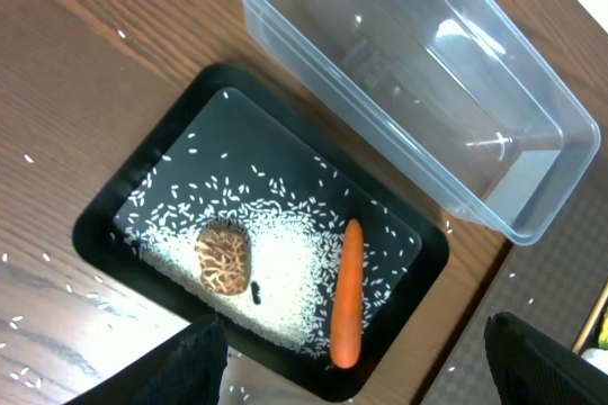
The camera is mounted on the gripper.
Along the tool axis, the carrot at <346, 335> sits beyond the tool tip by 7.1 in.
